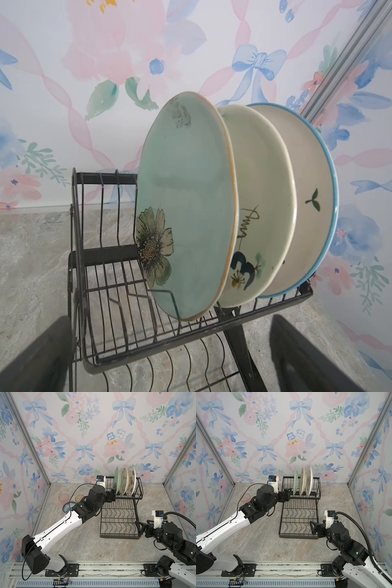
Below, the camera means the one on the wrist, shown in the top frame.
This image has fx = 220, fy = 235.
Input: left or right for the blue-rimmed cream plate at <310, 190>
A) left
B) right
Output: B) right
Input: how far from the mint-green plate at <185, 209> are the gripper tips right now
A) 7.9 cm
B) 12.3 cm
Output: B) 12.3 cm
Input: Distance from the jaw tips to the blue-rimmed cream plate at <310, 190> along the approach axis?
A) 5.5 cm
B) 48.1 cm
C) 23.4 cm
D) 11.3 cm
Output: D) 11.3 cm
